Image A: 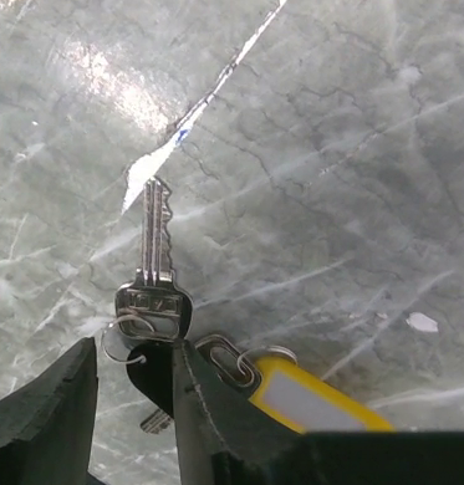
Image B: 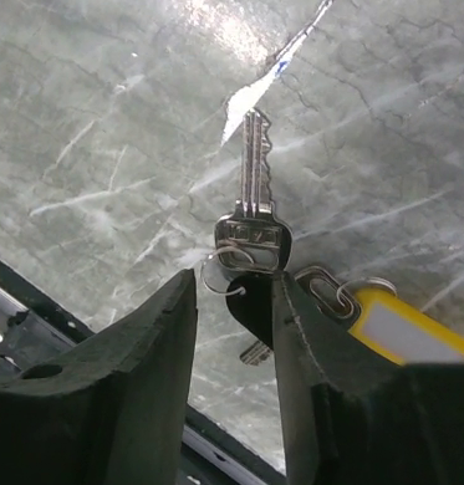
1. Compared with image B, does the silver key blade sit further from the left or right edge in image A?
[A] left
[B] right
[B] right
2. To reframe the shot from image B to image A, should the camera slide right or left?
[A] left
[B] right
[B] right
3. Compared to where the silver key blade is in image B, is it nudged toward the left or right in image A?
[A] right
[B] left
[B] left
